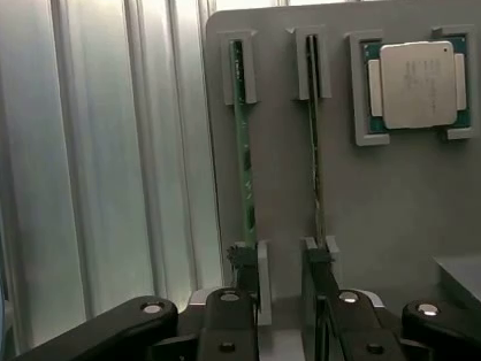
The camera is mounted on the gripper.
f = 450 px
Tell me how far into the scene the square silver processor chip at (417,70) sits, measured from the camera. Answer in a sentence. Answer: The image puts the square silver processor chip at (417,70) at a depth of 22.8 centimeters.
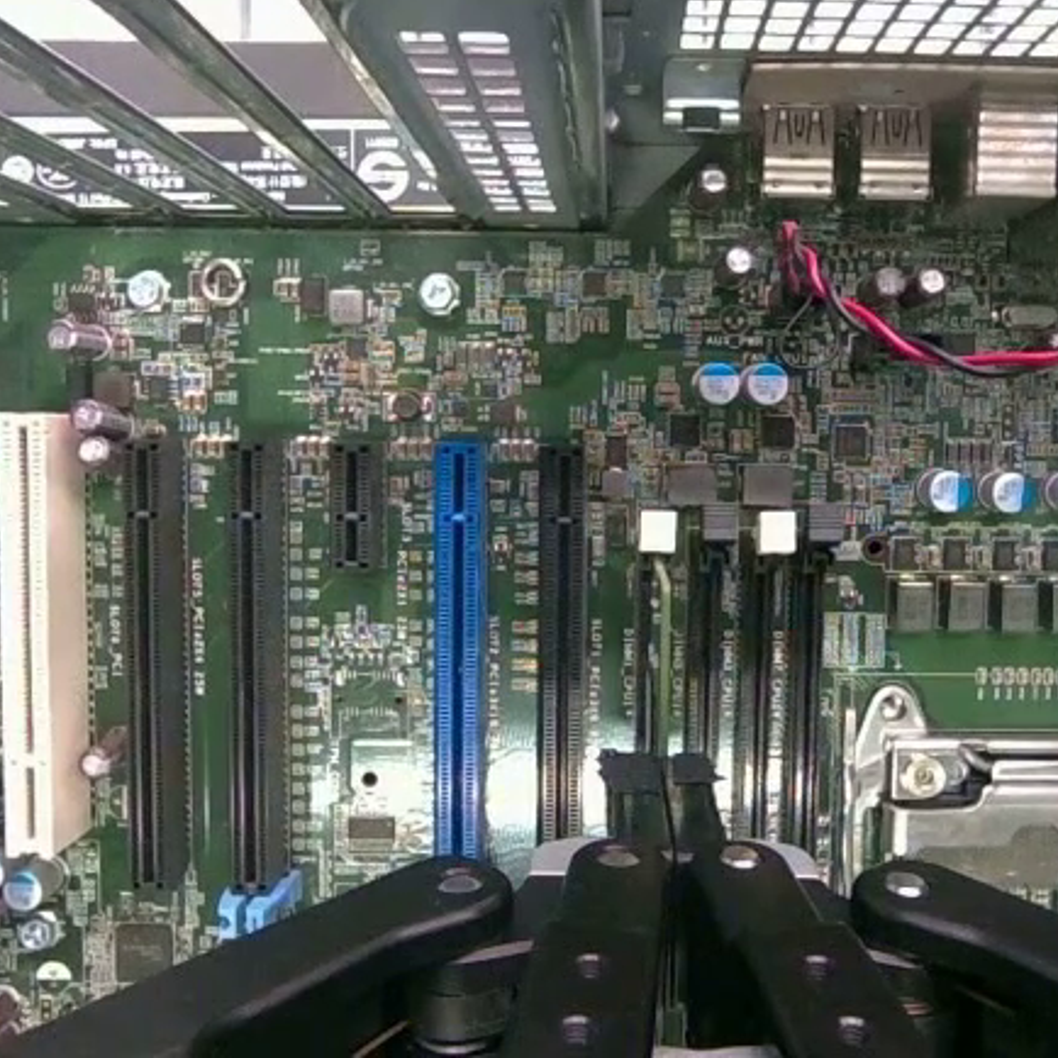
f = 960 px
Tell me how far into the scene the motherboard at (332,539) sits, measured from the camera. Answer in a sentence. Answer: The image puts the motherboard at (332,539) at a depth of 19.2 centimeters.
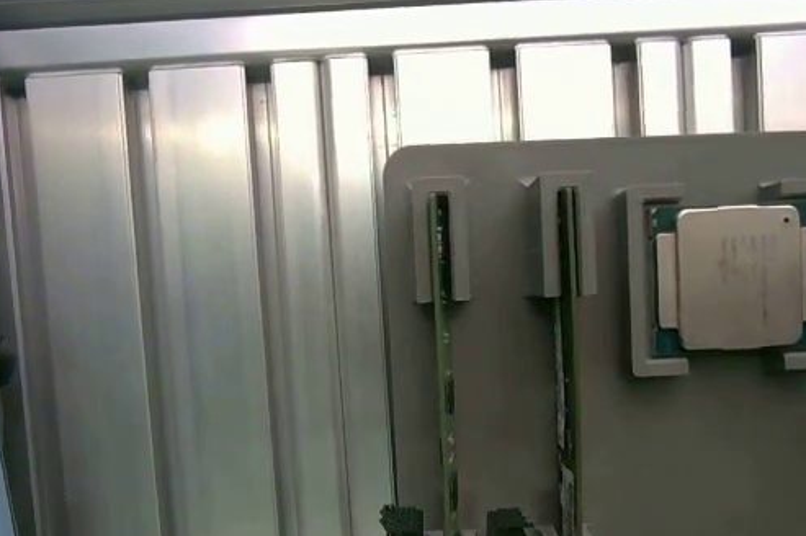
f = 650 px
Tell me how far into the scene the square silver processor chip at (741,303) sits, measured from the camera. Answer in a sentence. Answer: The image puts the square silver processor chip at (741,303) at a depth of 19.3 centimeters.
